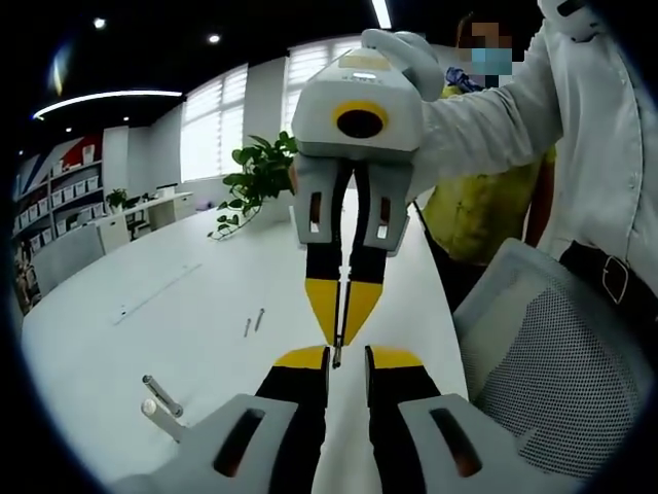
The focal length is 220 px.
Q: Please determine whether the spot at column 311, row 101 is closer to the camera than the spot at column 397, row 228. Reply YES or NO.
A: YES
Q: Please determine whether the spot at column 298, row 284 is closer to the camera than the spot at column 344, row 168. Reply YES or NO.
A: NO
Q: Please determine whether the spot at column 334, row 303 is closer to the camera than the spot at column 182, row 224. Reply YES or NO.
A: YES
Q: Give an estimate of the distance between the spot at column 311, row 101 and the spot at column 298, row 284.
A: about 14.2 inches
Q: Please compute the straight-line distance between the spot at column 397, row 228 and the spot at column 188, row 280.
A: about 18.6 inches
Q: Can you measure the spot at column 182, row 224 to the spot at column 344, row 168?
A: about 41.5 inches
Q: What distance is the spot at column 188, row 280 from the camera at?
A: about 15.6 inches
